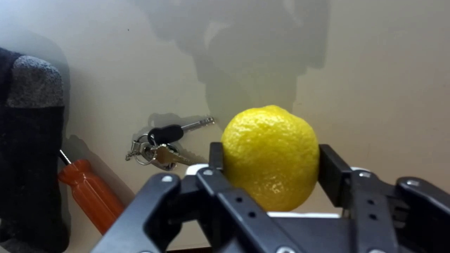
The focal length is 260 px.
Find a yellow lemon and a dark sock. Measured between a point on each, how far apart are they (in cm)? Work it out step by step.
Yellow lemon: at (270, 175), depth ≈ 14.6 cm
Dark sock: at (32, 158), depth ≈ 23.1 cm
Offset in the image plane ≈ 19.8 cm
Depth offset = 23.1 − 14.6 = 8.5 cm
Straight-line distance = √(offset in the image plane² + depth offset²) = √(19.8² + 8.5²) = 21.5 cm
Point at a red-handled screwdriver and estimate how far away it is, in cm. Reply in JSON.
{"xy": [93, 194], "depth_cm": 23.7}
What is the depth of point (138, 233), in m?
0.083
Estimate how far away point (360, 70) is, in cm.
19.7
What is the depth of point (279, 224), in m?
0.089
